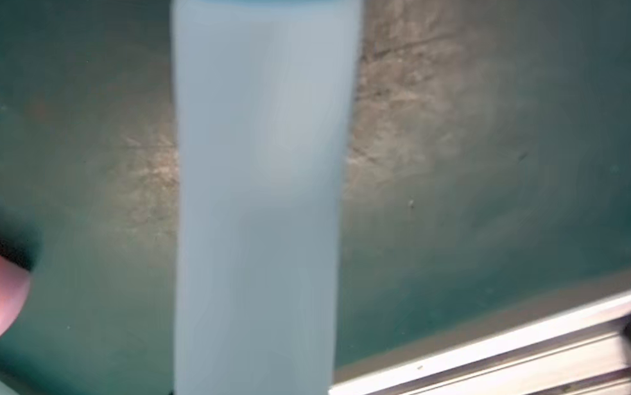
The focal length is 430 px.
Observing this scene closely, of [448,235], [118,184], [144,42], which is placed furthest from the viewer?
[448,235]

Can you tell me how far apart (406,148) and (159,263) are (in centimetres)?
8.7

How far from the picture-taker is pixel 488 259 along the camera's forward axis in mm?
155

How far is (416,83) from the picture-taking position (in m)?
0.118

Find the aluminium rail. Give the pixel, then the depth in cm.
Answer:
[480,368], 18.6 cm

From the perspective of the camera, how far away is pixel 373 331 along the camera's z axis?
171 millimetres

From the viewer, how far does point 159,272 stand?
0.145 meters

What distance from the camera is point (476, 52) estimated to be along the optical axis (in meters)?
0.115

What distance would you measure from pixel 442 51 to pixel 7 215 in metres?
0.137

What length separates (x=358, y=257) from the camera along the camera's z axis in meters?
0.149

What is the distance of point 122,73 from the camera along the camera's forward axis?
0.106 metres

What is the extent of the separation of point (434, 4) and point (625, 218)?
0.295 ft

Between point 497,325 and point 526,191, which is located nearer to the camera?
point 526,191

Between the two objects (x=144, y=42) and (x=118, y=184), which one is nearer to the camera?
(x=144, y=42)

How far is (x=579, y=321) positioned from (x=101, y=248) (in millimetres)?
166

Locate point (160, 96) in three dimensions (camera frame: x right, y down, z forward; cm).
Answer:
(-4.2, -2.6, 11.1)

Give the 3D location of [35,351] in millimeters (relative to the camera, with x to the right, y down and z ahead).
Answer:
(-116, 60, 162)

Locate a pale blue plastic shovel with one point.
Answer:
[260,216]

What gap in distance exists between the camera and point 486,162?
5.27 inches
